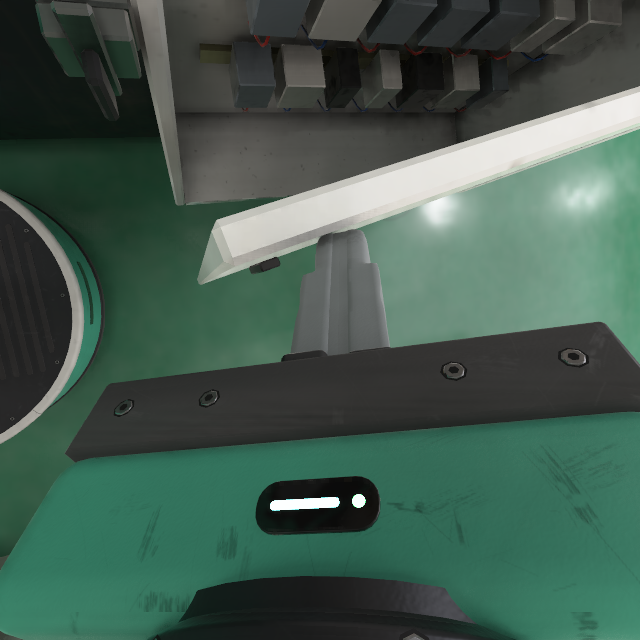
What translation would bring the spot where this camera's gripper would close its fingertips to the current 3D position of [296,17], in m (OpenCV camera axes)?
(-0.039, -0.335, 0.286)

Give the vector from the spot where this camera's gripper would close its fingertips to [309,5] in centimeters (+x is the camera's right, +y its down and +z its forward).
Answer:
(-2.4, -36.9, 30.9)

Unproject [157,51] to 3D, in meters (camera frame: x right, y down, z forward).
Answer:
(-0.128, -0.211, 0.292)

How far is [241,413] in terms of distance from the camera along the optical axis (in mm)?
74

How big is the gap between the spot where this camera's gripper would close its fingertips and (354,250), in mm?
23

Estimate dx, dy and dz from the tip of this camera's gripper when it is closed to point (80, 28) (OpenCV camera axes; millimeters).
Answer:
(-151, -141, 56)

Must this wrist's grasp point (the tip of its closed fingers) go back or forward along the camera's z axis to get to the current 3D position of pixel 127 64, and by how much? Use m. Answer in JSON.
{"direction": "forward", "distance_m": 0.109}

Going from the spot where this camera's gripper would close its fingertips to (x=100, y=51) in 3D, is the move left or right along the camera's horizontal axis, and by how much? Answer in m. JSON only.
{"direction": "left", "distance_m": 0.153}

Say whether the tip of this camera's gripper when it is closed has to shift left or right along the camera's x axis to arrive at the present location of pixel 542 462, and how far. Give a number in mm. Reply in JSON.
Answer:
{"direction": "right", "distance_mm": 22}

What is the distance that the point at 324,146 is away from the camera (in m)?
0.911

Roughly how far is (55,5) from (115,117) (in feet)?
0.283

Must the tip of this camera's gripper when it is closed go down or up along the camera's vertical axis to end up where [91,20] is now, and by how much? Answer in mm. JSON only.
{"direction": "up", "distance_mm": 142}

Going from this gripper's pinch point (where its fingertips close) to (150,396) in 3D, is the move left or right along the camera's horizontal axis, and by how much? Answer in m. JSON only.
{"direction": "left", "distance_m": 0.049}

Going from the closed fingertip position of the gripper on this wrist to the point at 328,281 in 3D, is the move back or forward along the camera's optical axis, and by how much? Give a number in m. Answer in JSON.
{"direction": "back", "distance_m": 0.035}

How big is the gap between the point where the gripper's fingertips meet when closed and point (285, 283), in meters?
1.001

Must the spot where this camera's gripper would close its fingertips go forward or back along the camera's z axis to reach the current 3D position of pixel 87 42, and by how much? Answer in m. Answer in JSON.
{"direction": "forward", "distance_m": 0.068}

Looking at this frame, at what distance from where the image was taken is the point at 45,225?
74.3 cm

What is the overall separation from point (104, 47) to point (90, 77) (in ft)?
0.076

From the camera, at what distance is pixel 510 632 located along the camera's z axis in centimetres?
4.4

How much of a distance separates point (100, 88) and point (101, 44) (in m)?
0.025
